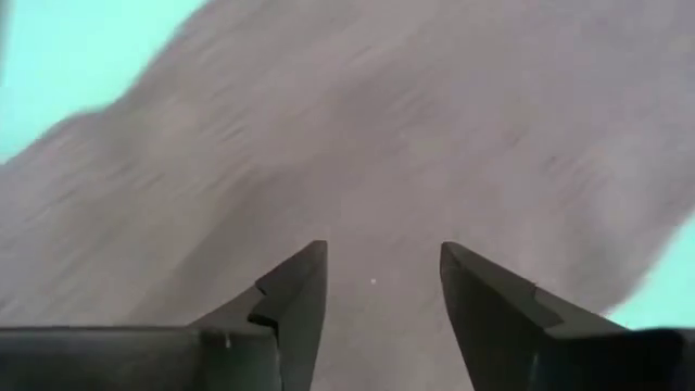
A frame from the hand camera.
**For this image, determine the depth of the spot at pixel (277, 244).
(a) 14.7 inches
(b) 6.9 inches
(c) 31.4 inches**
(b) 6.9 inches

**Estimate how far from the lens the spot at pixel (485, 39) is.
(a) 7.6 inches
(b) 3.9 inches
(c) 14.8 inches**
(a) 7.6 inches

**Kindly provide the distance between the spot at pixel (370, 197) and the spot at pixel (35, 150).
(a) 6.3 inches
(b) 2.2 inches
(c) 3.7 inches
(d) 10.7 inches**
(a) 6.3 inches

